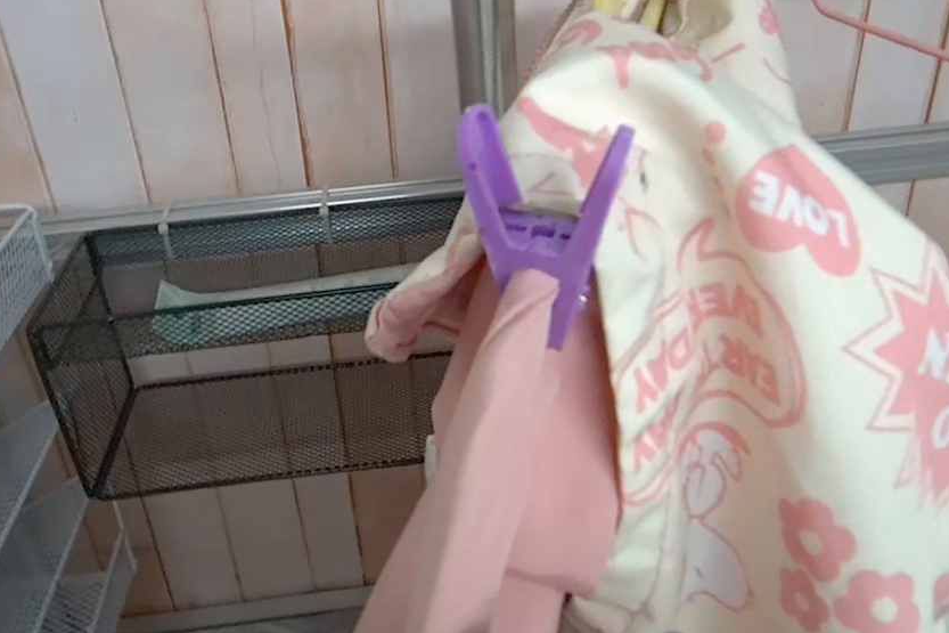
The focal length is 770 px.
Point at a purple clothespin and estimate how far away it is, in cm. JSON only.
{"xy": [538, 238], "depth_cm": 13.6}
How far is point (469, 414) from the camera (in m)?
0.126
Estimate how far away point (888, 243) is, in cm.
15.4
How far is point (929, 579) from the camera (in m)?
0.161
